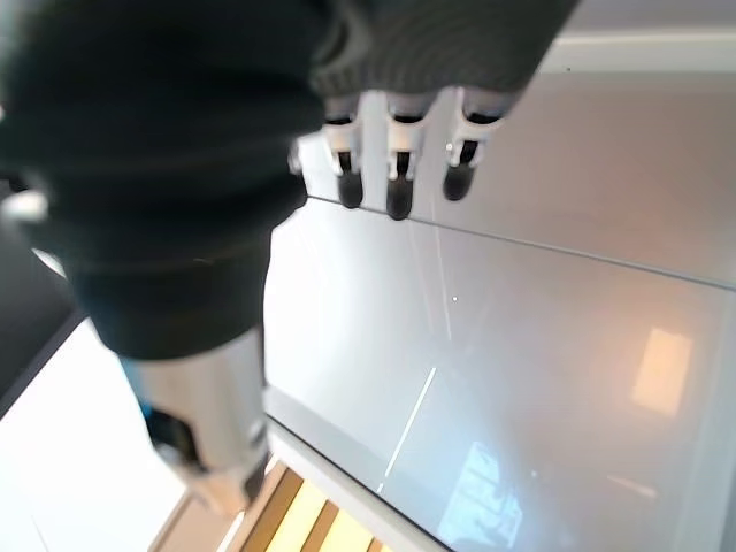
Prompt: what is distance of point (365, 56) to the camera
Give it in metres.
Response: 0.062 metres

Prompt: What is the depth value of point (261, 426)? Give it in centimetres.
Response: 7.9 centimetres

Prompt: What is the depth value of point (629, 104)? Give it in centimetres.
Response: 27.5 centimetres

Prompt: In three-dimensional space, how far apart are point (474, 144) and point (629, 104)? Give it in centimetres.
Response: 22.9 centimetres

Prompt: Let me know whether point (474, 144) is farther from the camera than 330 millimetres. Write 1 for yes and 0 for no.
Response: 0

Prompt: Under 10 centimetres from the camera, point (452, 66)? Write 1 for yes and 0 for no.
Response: 1

